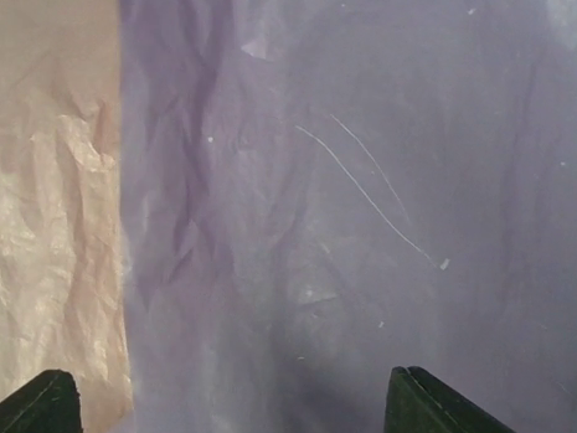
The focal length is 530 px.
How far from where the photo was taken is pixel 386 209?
0.573ft

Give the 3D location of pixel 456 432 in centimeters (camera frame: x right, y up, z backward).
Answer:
(2.1, -2.8, -7.2)

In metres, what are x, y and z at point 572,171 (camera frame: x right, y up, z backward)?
(0.096, 0.015, -0.193)

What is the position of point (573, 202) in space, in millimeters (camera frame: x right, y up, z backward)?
(96, 5, -192)

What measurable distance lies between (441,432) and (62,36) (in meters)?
0.229

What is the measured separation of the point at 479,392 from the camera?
0.176 m

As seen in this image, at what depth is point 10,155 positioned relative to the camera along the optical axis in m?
0.214

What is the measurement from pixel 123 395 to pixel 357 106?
134mm

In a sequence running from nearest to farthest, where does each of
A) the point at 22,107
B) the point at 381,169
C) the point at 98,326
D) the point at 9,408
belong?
the point at 9,408, the point at 381,169, the point at 98,326, the point at 22,107

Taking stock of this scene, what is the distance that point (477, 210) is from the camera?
7.16 inches

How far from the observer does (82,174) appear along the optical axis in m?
0.215

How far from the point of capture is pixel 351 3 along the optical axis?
19.2 centimetres

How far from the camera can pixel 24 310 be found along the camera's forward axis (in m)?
0.197

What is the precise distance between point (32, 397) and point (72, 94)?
178 mm

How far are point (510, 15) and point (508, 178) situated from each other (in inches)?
2.36

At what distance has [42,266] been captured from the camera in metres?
0.203

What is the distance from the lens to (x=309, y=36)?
7.47 inches

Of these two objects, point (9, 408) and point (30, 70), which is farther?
point (30, 70)

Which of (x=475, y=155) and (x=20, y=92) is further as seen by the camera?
(x=20, y=92)

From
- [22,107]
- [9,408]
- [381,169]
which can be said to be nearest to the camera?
[9,408]

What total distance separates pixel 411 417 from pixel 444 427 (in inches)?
0.56

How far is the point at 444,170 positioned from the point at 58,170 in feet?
0.496

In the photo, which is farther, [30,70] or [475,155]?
[30,70]
